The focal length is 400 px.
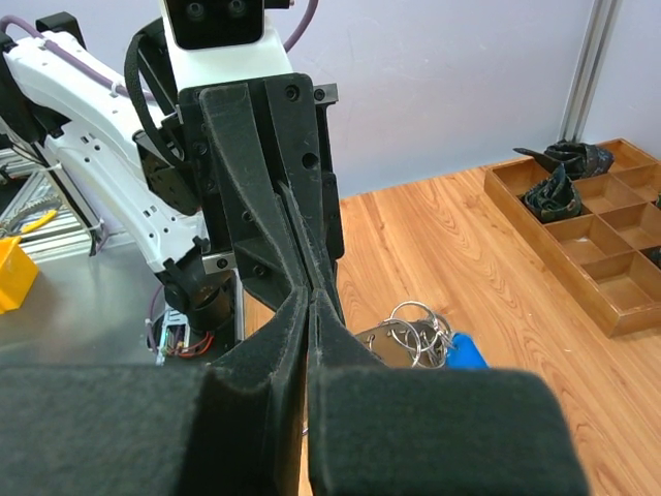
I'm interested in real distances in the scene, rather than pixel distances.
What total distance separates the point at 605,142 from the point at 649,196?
5.82 inches

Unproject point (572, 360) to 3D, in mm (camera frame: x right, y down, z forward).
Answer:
(302, 141, 490)

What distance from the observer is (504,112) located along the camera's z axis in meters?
0.82

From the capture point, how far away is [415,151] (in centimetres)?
83.9

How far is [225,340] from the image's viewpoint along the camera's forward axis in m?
0.58

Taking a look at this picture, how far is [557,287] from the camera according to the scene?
1.877 feet

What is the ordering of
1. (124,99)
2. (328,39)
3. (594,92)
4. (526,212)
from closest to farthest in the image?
1. (124,99)
2. (526,212)
3. (328,39)
4. (594,92)

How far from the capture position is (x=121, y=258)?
2.521 ft

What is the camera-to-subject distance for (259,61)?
0.623 feet

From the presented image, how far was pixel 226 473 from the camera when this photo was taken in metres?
0.04

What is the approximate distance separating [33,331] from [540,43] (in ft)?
3.37

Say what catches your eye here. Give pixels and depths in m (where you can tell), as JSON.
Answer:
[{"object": "blue tag", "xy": [468, 349]}, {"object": "tray", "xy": [559, 264], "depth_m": 0.570}]

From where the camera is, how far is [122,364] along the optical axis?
0.58 meters

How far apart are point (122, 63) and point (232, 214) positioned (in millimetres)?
592

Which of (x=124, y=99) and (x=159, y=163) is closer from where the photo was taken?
(x=159, y=163)

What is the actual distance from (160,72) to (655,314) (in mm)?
585

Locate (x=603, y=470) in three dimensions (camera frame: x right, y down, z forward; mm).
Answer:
(278, 227, 400)

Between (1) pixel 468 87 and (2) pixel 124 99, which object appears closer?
(2) pixel 124 99
